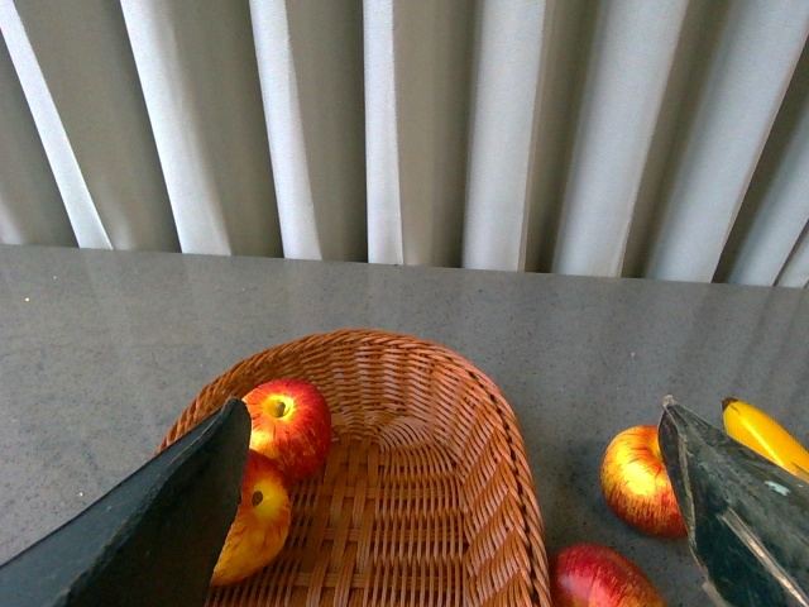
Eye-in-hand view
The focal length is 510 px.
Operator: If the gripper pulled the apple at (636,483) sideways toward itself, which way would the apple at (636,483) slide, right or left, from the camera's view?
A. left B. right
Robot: A.
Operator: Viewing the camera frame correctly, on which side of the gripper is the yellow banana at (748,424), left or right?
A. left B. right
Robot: B.
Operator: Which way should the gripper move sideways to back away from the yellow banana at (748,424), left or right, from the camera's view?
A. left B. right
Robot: A.
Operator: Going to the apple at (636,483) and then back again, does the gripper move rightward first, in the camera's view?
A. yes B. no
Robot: A.
